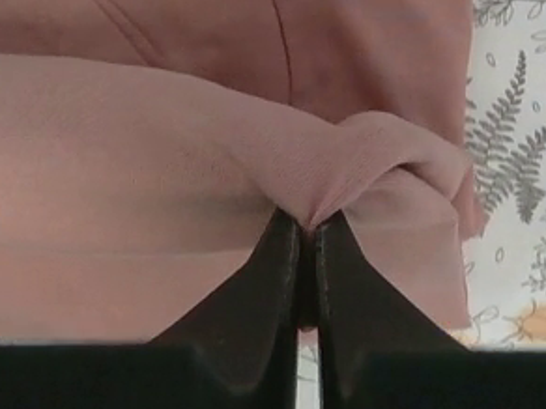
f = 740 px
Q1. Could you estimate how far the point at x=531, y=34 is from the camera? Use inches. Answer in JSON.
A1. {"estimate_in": 10.2}

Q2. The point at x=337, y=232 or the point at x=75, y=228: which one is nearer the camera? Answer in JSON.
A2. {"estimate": "point at x=337, y=232"}

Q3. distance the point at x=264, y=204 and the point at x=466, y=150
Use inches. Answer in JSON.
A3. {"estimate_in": 5.9}

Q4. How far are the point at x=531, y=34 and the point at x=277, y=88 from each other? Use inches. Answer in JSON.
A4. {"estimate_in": 3.8}

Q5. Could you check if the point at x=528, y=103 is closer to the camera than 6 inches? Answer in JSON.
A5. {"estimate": false}

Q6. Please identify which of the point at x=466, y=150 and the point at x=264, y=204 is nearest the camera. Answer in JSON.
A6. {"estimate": "point at x=264, y=204"}

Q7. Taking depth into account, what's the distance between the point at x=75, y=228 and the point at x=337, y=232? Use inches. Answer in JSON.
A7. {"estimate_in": 3.0}

